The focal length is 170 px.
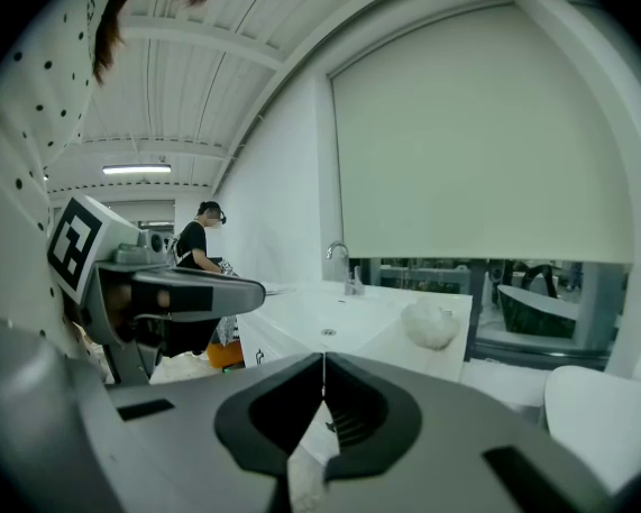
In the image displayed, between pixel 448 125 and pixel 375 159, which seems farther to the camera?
pixel 375 159

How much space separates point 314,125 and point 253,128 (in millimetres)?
1523

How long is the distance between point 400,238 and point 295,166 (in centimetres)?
90.7

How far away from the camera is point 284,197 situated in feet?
4.323

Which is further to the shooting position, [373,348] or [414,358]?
[373,348]

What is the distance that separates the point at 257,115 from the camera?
66.43 inches

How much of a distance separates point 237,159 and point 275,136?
140.7 centimetres

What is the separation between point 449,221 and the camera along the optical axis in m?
0.645

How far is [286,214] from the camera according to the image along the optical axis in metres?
1.303

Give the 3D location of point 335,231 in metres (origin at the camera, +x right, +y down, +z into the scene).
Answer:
(0.096, -0.163, 1.104)

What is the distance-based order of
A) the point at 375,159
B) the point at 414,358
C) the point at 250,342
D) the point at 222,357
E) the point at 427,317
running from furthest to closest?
the point at 222,357, the point at 375,159, the point at 250,342, the point at 427,317, the point at 414,358

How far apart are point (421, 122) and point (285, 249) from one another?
121.8cm

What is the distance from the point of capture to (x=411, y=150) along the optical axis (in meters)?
0.737

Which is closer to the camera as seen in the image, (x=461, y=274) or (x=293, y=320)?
(x=293, y=320)

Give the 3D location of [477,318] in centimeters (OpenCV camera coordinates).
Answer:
(73.7, 28.3, 58.7)

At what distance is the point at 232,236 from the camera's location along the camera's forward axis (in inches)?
100.23

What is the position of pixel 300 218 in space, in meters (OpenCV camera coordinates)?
(-0.142, -0.268, 1.171)

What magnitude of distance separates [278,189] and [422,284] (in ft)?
4.702

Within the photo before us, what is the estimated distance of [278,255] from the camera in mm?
1424

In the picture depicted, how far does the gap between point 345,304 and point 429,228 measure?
54.1cm

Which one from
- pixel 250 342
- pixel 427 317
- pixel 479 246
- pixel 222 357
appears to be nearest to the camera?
pixel 427 317

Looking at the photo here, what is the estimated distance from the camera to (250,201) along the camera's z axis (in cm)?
190.8

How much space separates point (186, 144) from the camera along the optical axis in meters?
2.020
